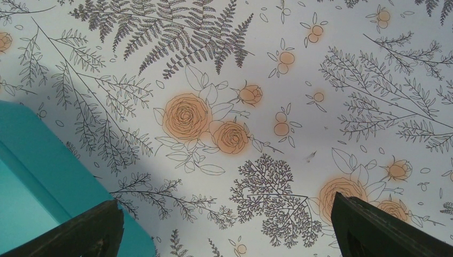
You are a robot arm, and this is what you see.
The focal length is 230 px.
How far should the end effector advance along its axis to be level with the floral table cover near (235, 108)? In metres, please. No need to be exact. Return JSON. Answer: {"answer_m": 0.11}
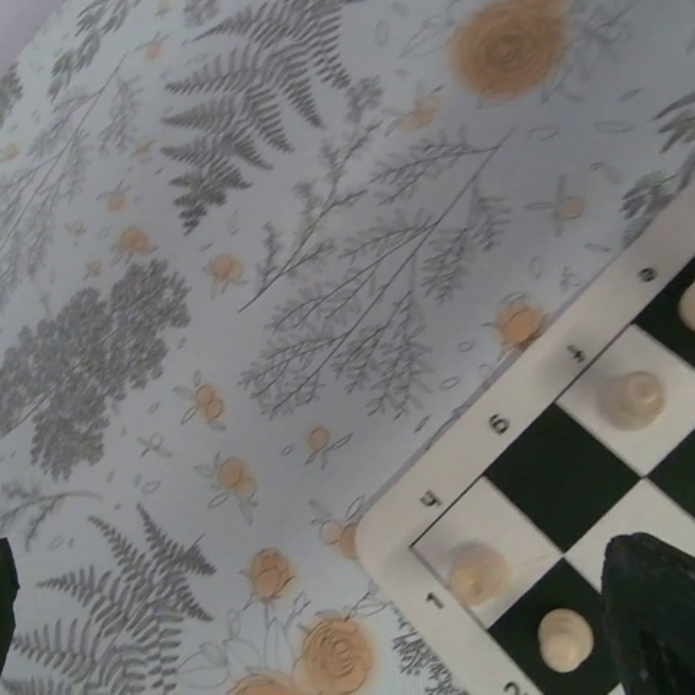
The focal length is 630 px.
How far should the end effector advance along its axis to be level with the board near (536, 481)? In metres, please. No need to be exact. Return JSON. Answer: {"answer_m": 0.11}
